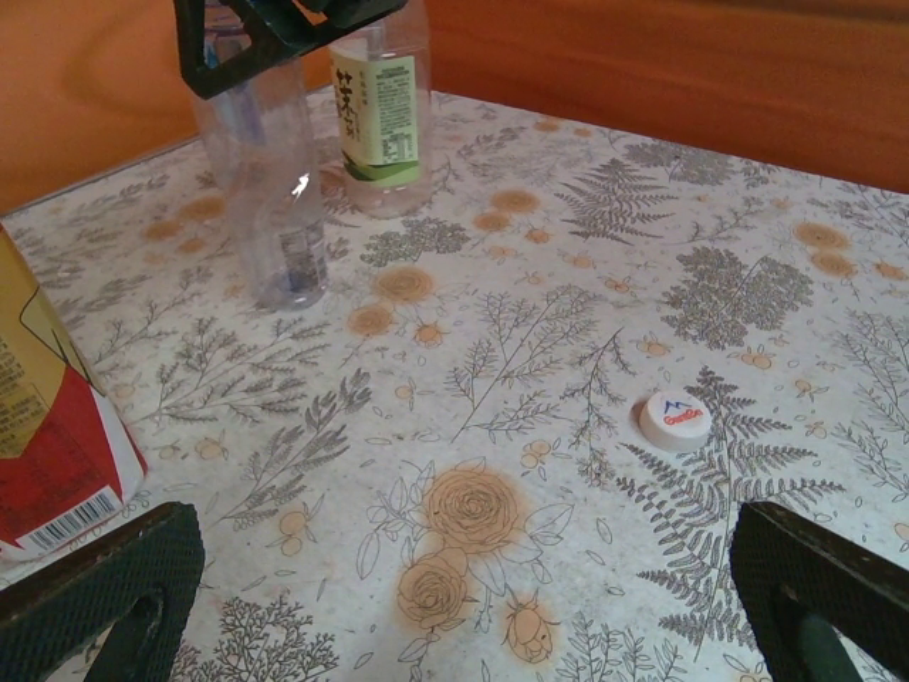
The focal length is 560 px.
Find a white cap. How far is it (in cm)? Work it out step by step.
Position in the image: (676, 422)
Edges: (642, 410), (709, 432)
Size in pixels = sqrt((709 - 642)^2 + (432 - 410)^2) = 71 px
Physical size: about 3.2 cm
Distance = focal length * physical size / size in pixels = 560 * 3.2 / 71 = 25.2 cm
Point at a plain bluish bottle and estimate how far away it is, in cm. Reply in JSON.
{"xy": [253, 127], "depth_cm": 27.5}
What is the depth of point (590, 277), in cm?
37.9
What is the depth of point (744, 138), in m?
0.56
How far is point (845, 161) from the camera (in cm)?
53.4
